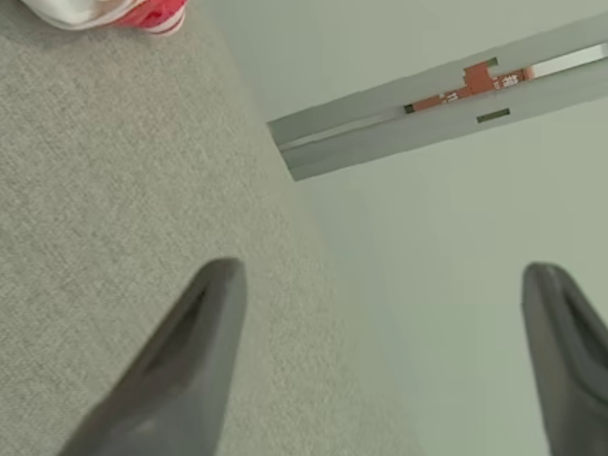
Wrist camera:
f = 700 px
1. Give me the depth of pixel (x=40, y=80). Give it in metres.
0.25 metres.
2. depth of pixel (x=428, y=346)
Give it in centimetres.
90 centimetres.
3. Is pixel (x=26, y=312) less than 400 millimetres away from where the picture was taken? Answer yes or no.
Yes.
